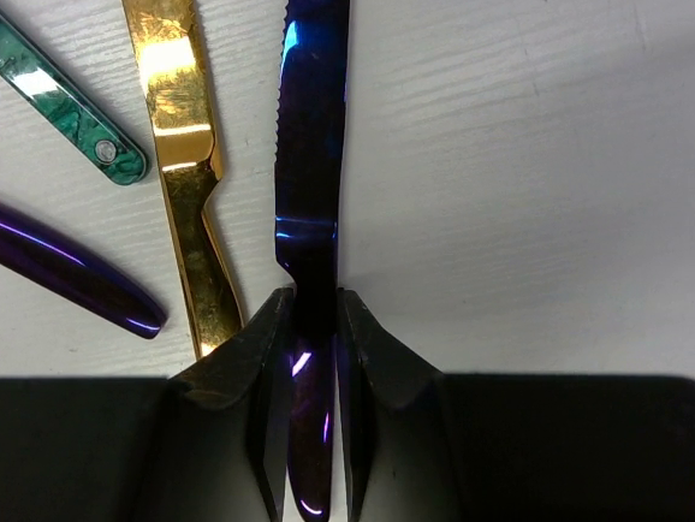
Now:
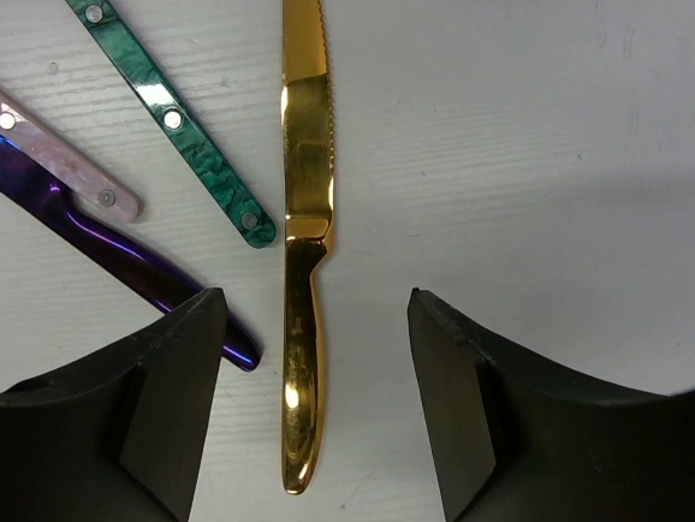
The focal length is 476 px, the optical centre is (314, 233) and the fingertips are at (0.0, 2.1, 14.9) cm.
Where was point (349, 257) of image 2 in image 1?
[251, 182]
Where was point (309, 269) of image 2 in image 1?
[197, 204]
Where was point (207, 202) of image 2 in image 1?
[56, 136]
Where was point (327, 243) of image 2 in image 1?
[216, 167]
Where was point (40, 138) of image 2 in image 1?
out of view
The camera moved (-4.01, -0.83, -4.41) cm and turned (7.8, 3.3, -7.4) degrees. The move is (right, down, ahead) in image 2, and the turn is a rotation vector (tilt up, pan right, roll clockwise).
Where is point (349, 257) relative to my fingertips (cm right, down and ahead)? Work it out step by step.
Match in image 1: (251, 182)
Lens distortion: small
Corrected for the turn = (251, 182) rotated by (-7.8, -3.3, 7.4) degrees = (226, 237)
Disparity in x = 226 − 349 = -123 px
Pixels from centre = 226 − 314 = -88 px
Depth = (focal length × move right − pixels from centre × move ahead) / disparity = (476 × (-4.01) − (-88) × (-4.41)) / (-123) = (-1908.76 − 388.08) / (-123) = -2296.84 / (-123) = 18.7 cm
Right of the camera = (x − centre x) × depth / focal length = (349 − 314) × 18.7 / 476 = 1.4 cm
Down from the camera = (y − centre y) × depth / focal length = (257 − 233) × 18.7 / 476 = 0.9 cm
From the fingertips = (right, down, depth) − fingertips = (1.4, 0.9, 18.7) − (0.0, 2.1, 14.9) = (1.4, -1.2, 3.8) cm
Between the fingers? no
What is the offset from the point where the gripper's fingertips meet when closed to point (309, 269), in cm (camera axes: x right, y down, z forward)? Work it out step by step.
Match in image 1: (197, 204)
Lens distortion: small
Corrected for the turn = (197, 204) rotated by (-7.8, -3.3, 7.4) degrees = (168, 252)
Disparity in x = 168 − 309 = -141 px
Pixels from centre = 168 − 314 = -146 px
Depth = (focal length × move right − pixels from centre × move ahead) / disparity = (476 × (-4.01) − (-146) × (-4.41)) / (-141) = (-1908.76 − 643.86) / (-141) = -2552.62 / (-141) = 18.1 cm
Right of the camera = (x − centre x) × depth / focal length = (309 − 314) × 18.1 / 476 = -0.2 cm
Down from the camera = (y − centre y) × depth / focal length = (269 − 233) × 18.1 / 476 = 1.4 cm
From the fingertips = (right, down, depth) − fingertips = (-0.2, 1.4, 18.1) − (0.0, 2.1, 14.9) = (-0.2, -0.7, 3.2) cm
Between the fingers? no
